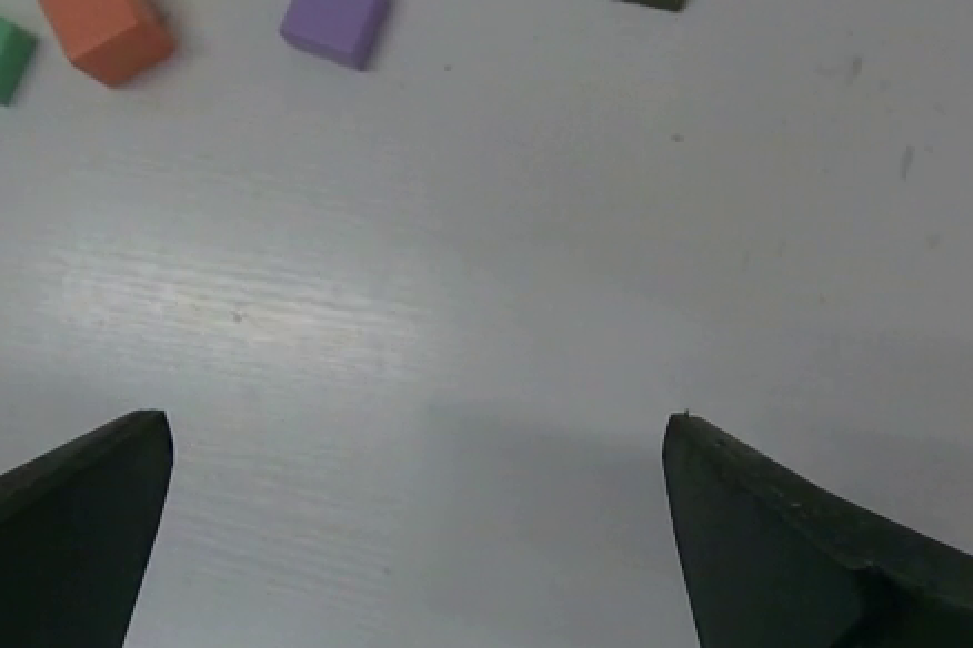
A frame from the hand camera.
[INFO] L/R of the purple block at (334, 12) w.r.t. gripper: Left.
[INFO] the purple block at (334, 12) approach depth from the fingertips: 20 centimetres.
